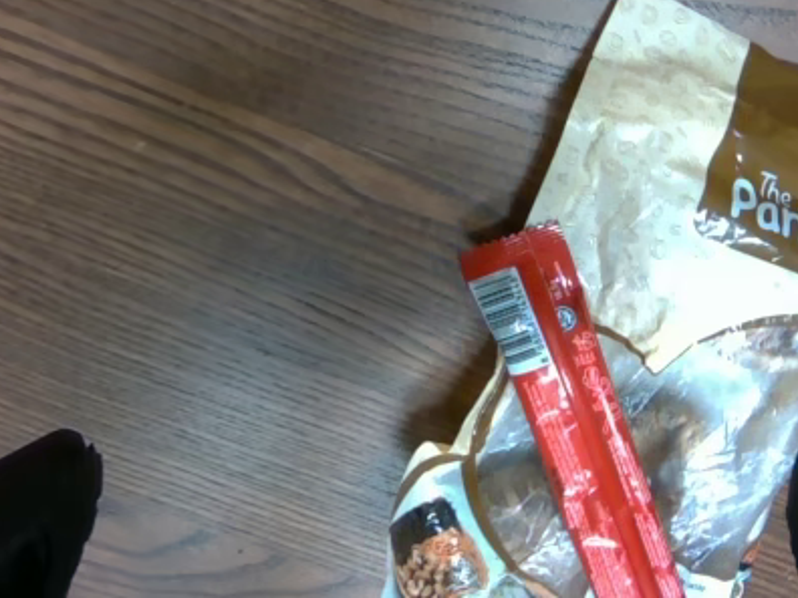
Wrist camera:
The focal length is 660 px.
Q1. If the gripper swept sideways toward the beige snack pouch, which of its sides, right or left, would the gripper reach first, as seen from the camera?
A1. left

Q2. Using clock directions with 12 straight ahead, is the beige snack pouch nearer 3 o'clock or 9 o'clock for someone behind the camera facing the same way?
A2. 3 o'clock

